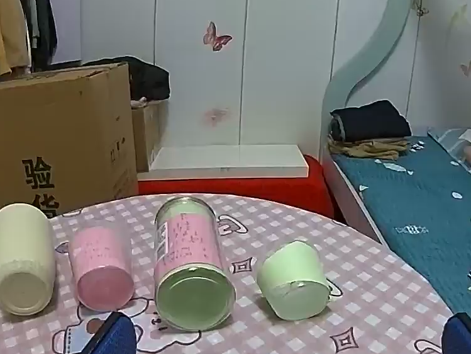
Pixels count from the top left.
(1) From the camera's view, would pushing the green cup at (291, 280) on its right side make it slide toward the pink-labelled can at (193, 288)?
A: no B: yes
Solution: B
(2) Starting at the green cup at (291, 280) in the picture, which horizontal direction leads away from the pink cup at (99, 249), left or right?
A: left B: right
Solution: B
(3) Relative to the pink cup at (99, 249), is the camera's pointing error a leftward one?
A: no B: yes
Solution: A
